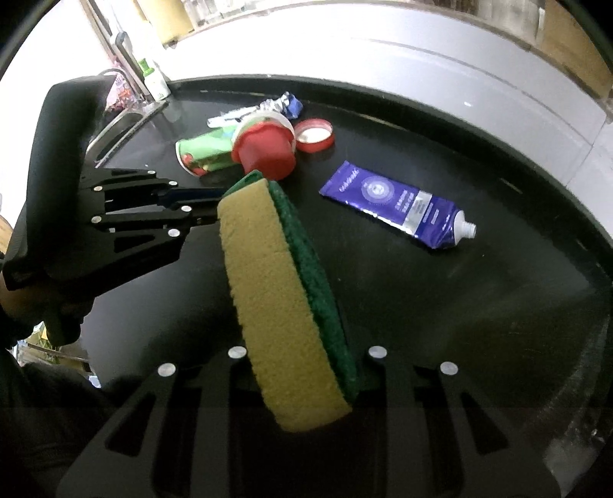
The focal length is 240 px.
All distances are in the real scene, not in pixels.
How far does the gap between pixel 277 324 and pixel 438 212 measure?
179mm

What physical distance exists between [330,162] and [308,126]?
0.063 meters

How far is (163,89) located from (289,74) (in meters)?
0.532

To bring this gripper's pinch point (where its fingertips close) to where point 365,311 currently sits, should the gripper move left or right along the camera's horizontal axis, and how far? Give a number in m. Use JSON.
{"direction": "right", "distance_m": 0.045}

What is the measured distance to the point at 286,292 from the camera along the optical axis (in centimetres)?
8.1

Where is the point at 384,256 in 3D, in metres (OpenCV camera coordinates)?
(0.066, 0.004, 0.197)

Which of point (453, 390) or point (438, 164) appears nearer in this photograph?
point (453, 390)

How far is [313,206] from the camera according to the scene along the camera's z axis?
0.232 meters

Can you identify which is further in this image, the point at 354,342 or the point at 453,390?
the point at 354,342

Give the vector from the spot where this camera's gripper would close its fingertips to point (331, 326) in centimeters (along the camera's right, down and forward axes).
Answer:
(0.7, -1.1, -5.0)

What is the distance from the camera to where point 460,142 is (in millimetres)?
221

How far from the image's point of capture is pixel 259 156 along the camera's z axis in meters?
0.215

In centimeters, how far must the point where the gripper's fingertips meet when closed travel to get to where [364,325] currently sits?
6.7

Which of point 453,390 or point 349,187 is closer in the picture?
point 453,390

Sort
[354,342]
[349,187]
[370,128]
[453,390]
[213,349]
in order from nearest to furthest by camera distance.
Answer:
[453,390] → [354,342] → [213,349] → [349,187] → [370,128]

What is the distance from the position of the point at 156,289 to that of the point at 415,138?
36.5 cm

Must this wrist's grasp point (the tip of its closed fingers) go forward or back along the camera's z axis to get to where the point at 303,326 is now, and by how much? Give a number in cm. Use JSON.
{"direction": "back", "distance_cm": 5.4}

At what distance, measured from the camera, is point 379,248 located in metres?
0.201

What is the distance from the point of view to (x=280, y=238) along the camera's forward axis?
9.1 cm

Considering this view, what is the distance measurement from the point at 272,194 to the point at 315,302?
0.170 feet

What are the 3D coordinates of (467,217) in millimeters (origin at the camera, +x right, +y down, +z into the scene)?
(163, -35, 198)

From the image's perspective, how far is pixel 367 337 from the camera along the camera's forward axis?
0.093m

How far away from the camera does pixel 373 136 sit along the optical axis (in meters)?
0.266

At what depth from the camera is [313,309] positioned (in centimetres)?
8.1

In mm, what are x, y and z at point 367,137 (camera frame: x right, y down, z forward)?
(76, -145, 266)

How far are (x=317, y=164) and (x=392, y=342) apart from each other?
20.2 cm

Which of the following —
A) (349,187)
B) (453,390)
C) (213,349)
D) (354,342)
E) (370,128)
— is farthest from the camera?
(370,128)
